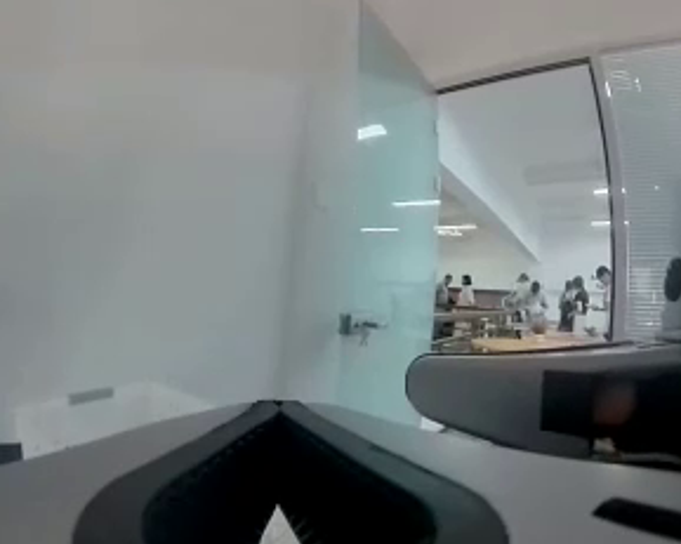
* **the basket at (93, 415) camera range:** 0.45 meters
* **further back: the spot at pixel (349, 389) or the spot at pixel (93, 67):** The spot at pixel (349, 389)
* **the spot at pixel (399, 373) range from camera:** 1.68 meters
